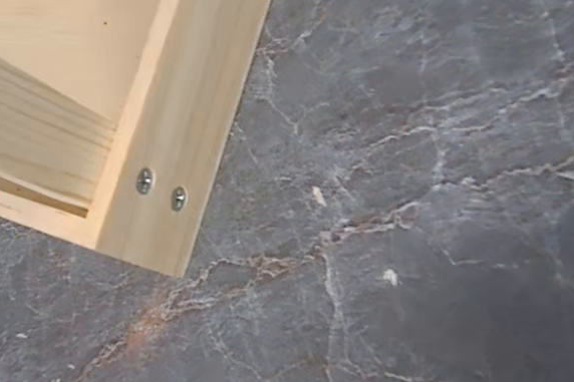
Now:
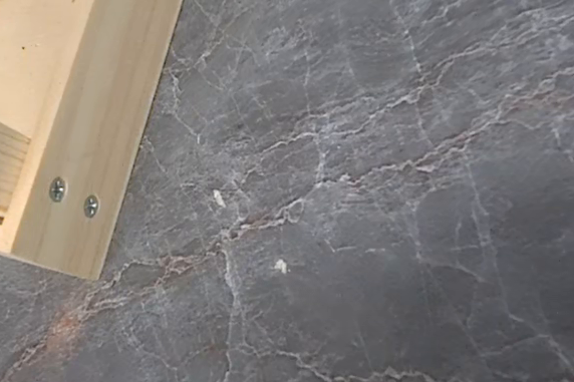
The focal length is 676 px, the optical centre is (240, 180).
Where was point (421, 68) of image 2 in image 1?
[564, 57]
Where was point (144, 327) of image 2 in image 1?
[232, 332]
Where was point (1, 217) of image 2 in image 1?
[85, 209]
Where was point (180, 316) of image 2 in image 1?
[273, 324]
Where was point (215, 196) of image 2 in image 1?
[314, 193]
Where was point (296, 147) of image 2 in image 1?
[410, 143]
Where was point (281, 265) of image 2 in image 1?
[391, 275]
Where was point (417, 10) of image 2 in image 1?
out of view
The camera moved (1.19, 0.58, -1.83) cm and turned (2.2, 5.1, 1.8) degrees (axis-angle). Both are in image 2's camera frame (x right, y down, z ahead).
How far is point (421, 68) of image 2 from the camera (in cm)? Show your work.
In image 1: (564, 57)
Lens distortion: small, but non-square pixels can throw off triangulation
Estimated depth ≈ 18.6 cm
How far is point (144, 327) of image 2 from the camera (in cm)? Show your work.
In image 1: (232, 332)
Lens distortion: small, but non-square pixels can throw off triangulation
Estimated depth ≈ 20.3 cm
